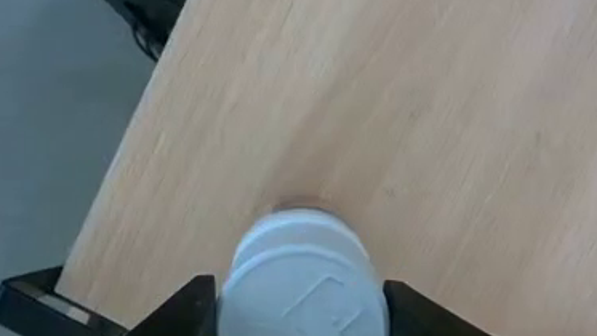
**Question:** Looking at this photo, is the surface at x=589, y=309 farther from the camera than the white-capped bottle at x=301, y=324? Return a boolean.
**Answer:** True

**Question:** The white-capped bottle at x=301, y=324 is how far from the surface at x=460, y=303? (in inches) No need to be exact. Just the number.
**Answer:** 3

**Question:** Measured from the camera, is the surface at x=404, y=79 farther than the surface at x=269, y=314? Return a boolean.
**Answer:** True

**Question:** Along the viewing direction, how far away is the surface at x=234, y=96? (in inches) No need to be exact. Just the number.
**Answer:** 6

